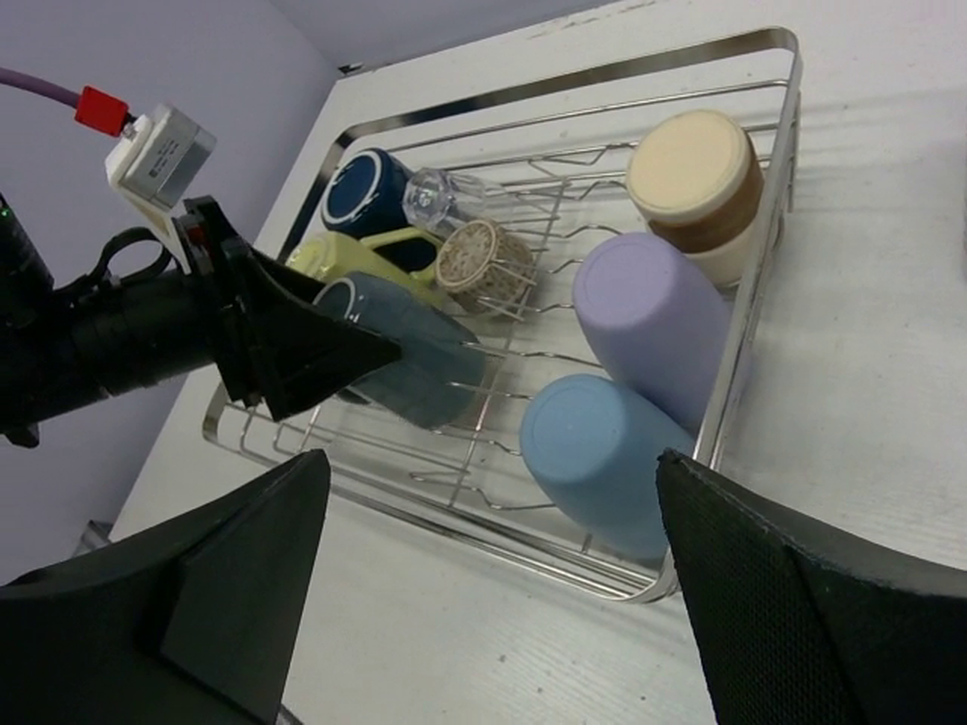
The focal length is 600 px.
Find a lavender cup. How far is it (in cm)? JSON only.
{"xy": [653, 316], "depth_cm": 25.9}
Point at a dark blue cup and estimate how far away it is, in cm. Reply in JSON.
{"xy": [360, 204], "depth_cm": 47.4}
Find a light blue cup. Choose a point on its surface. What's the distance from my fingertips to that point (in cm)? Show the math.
Where the fingertips would meet: pixel (490, 443), depth ≈ 14.9 cm
Light blue cup: pixel (596, 438), depth ≈ 24.5 cm
Ahead = object depth - fingertip depth = 24.5 - 14.9 = 9.6 cm
Right of the fingertips ≈ 4.3 cm
Down from the fingertips ≈ 1.0 cm
Straight-line distance = √(ahead² + right² + down²) = √(9.6² + 4.3² + 1.0²) = 10.6 cm
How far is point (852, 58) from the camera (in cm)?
40.3
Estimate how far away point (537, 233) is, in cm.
49.6
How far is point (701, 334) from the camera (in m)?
0.277
